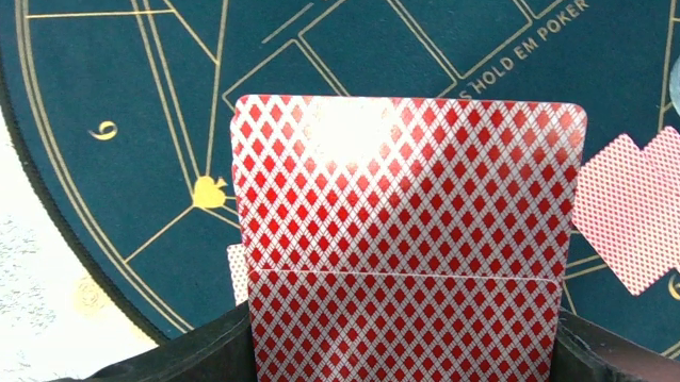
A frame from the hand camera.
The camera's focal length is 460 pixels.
will need to grip the card at pixel 408,186, how wide is it
a. 5.3 inches b. 2.6 inches c. 1.3 inches
Answer: c
Could you tell me how long the card at pixel 408,186 is in the real world?
a. 4.3 inches b. 0.9 inches c. 2.6 inches d. 1.5 inches
Answer: c
